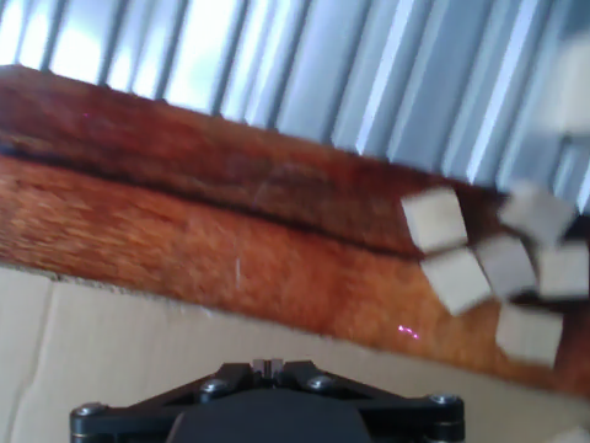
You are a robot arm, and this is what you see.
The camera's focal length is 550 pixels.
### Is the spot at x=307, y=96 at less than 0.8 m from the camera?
Yep.

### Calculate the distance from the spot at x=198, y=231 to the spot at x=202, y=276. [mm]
I'd say 32 mm.

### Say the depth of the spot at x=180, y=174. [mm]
388 mm, roughly.

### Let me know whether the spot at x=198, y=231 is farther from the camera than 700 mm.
Nope.

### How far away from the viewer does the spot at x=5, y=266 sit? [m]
It's about 0.389 m away.

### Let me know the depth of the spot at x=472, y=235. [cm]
39.7 cm from the camera.

